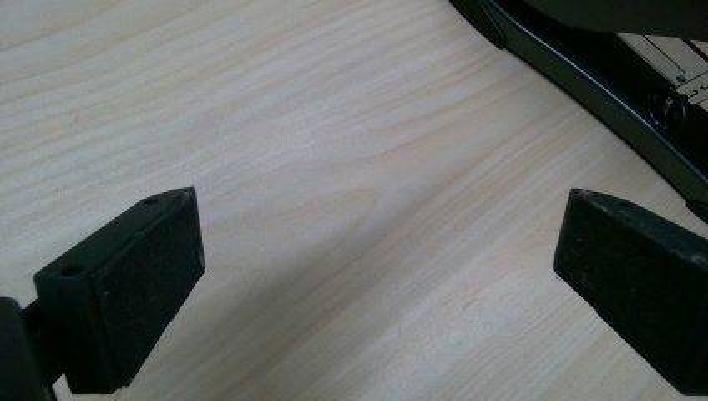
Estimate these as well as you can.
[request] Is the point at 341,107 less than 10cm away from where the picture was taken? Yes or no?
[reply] No.
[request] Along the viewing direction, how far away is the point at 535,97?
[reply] 18.9cm.
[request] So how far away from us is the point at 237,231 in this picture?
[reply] 13.5cm.
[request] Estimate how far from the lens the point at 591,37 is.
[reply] 18.3cm.
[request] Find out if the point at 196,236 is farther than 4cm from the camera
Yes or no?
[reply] Yes.
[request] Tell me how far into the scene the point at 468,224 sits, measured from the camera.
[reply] 15.9cm.
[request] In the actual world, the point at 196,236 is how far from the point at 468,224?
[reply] 11.4cm.
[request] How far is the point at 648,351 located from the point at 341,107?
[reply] 13.1cm.
